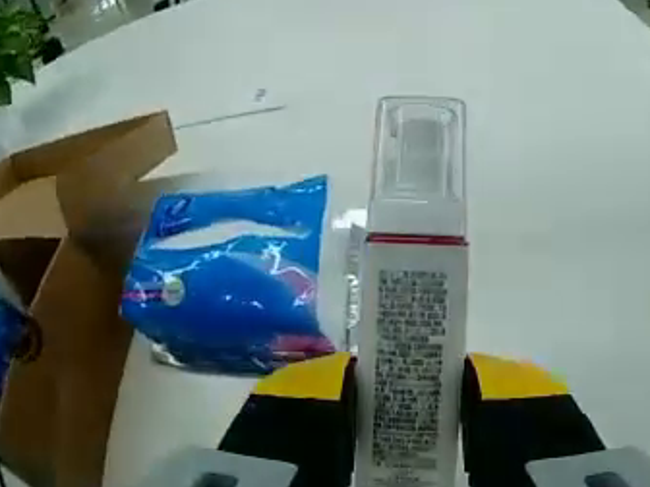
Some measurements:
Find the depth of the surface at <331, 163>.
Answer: 335 millimetres.
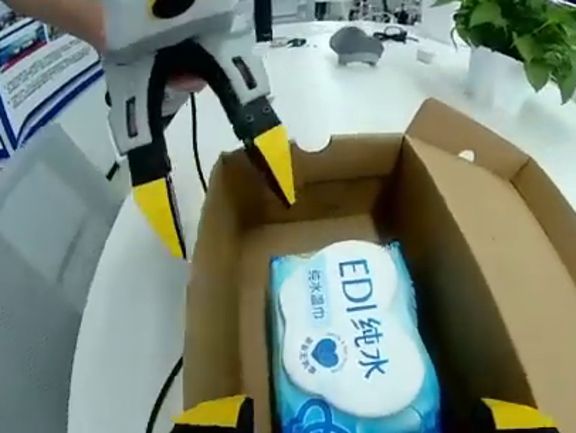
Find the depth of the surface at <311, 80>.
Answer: 593 millimetres.
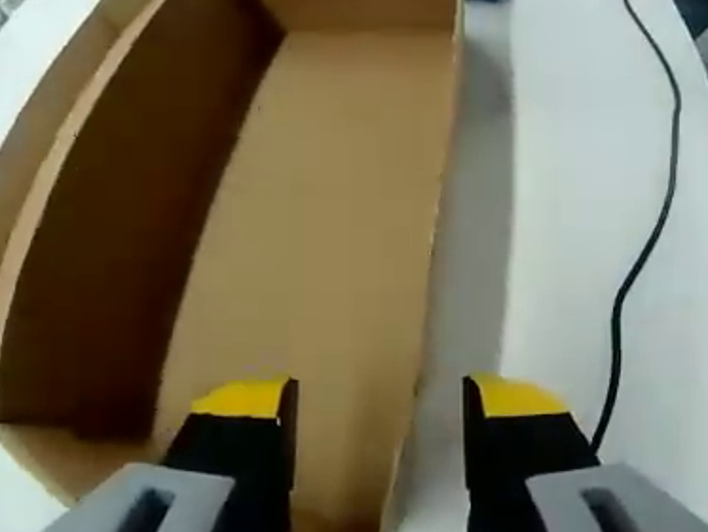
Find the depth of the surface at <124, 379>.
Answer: 173 millimetres.
